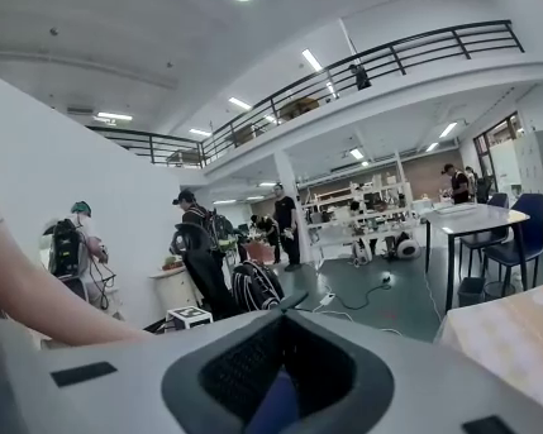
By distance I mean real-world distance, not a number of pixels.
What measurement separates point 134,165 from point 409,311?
3.514m

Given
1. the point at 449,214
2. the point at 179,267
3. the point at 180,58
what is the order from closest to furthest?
the point at 449,214 → the point at 179,267 → the point at 180,58

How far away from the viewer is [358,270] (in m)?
2.662

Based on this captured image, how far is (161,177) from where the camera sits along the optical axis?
260.3cm

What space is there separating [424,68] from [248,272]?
404.0 centimetres

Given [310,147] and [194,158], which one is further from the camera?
[194,158]

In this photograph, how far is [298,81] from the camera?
11.224 ft

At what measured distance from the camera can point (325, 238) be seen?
378.3 cm

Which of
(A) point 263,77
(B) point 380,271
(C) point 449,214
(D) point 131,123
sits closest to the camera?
(C) point 449,214

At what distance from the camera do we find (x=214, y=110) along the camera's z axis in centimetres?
576.1

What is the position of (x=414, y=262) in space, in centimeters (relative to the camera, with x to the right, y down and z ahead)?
(200.1, 64.7, 223.0)

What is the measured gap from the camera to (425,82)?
2028 mm

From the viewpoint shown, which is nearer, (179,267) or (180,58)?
(179,267)

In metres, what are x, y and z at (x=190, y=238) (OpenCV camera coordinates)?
(-0.404, 0.107, 0.918)

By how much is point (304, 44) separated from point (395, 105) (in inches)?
117.51

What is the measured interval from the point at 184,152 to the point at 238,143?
1488 mm

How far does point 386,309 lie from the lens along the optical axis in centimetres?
148.6

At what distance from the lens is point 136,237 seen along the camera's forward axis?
6.773 feet

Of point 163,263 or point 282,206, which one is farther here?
point 282,206

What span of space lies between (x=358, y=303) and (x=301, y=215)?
216.5 centimetres

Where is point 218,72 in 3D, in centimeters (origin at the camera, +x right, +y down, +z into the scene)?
(-145.8, -380.7, 428.9)

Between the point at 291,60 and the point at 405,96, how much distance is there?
11.036 ft

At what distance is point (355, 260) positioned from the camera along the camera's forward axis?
287.8 centimetres
